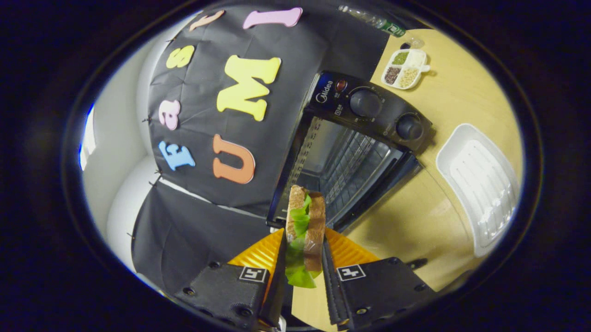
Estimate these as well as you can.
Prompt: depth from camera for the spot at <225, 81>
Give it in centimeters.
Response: 55.1

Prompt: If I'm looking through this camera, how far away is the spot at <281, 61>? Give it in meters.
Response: 0.470

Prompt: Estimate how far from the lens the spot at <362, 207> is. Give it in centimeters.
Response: 23.9

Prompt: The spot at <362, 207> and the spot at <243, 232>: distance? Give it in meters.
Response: 0.916

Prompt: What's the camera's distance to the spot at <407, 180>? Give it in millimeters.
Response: 180

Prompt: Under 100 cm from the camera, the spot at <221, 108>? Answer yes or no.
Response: Yes

